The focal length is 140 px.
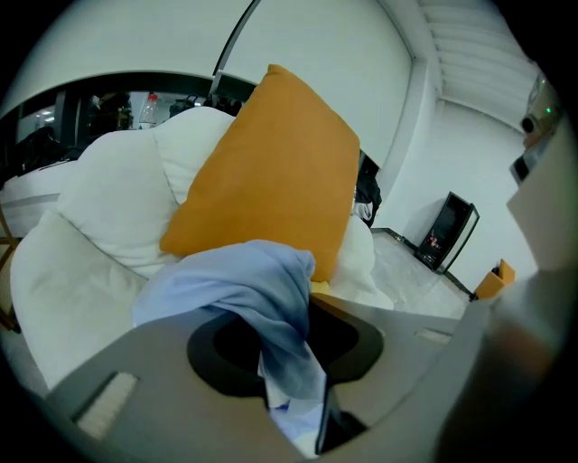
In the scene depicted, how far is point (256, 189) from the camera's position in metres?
0.205

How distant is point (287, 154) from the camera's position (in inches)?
8.58

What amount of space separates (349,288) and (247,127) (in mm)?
409

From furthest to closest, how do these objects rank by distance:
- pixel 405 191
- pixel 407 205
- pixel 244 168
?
1. pixel 407 205
2. pixel 405 191
3. pixel 244 168

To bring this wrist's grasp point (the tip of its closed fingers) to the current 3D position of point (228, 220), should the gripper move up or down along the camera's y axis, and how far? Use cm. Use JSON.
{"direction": "up", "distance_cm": 7.0}

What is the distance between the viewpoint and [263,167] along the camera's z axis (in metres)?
0.205

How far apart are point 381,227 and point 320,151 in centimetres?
199.2

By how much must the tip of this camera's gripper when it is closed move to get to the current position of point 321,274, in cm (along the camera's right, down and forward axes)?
(7.6, 5.5, 21.6)

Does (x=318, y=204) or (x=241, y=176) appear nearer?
(x=241, y=176)

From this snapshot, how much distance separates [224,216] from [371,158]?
4.753ft

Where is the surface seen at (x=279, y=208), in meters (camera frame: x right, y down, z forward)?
(-0.013, -0.039, 0.231)

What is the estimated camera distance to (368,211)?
1.038 m

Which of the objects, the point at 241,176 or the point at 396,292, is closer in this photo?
the point at 241,176

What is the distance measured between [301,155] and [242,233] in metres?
0.173

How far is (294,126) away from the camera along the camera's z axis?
0.217 meters

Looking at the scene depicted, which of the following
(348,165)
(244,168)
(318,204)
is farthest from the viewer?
(348,165)

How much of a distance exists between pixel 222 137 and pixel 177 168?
0.127 m

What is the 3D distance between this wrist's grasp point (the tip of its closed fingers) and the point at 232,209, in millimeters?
151

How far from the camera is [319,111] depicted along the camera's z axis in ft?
0.845

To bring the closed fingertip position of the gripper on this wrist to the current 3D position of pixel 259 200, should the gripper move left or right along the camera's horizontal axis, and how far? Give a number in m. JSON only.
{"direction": "left", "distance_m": 0.052}

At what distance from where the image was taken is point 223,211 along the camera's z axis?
0.191 m

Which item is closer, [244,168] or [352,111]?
[244,168]

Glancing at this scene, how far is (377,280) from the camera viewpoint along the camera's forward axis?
2.642 ft

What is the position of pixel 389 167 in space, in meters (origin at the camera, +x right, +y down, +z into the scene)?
(1.147, -0.708, 1.241)

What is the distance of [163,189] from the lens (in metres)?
0.208

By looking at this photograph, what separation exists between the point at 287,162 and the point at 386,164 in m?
1.654

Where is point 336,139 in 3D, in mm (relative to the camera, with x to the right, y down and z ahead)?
(122, -226, 291)
